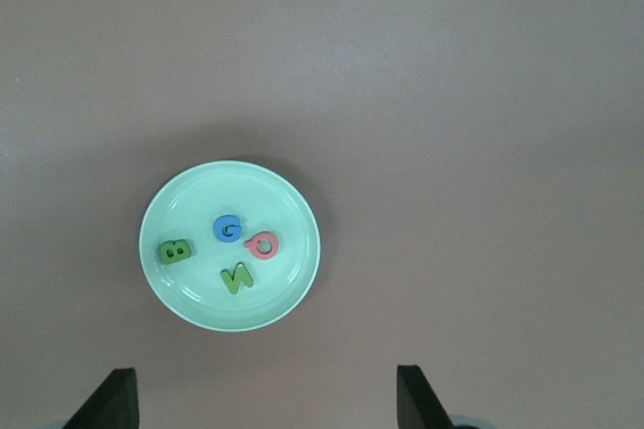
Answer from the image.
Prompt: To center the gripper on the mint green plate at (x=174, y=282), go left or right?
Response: Should be left.

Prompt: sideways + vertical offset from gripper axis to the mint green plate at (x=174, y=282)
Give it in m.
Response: Shift 0.127 m left and 0.059 m down.

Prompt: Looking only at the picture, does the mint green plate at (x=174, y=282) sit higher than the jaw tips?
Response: Yes.

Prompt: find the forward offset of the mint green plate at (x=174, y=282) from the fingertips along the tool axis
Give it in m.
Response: Around 0.343 m to go.

